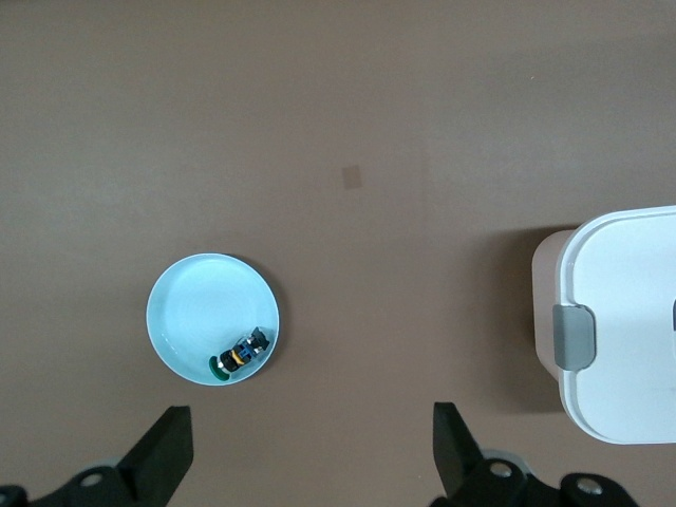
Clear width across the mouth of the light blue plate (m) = 0.18
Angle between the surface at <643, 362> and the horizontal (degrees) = 2
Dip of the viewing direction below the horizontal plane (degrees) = 84
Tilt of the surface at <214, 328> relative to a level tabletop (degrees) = 1
